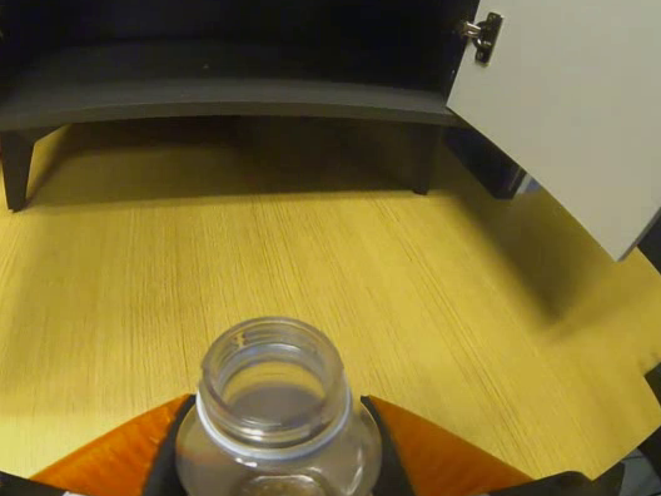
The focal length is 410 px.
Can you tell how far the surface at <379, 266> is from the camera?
33.6 centimetres
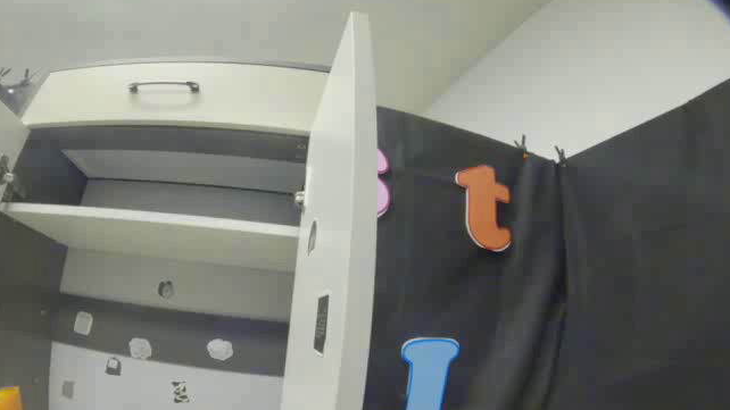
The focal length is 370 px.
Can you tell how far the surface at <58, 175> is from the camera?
50.2 centimetres
